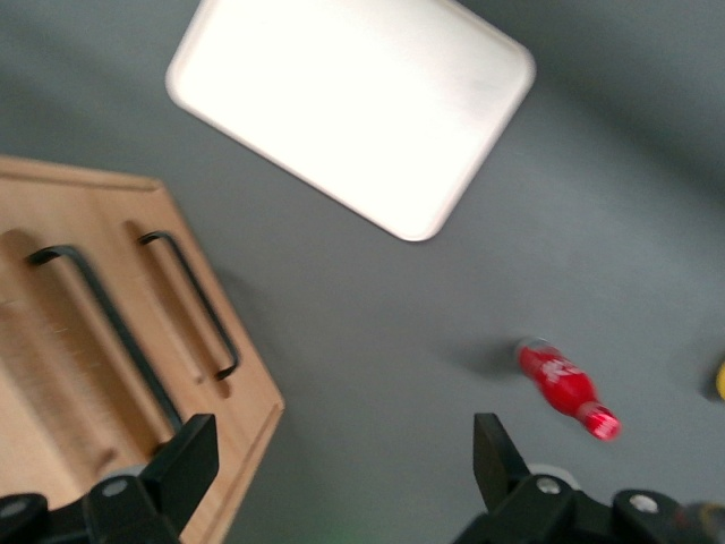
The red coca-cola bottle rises 18.9 cm from the table.
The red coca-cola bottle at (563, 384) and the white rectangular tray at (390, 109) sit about 37.9 cm from each other.
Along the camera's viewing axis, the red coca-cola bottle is 46.6 cm out.
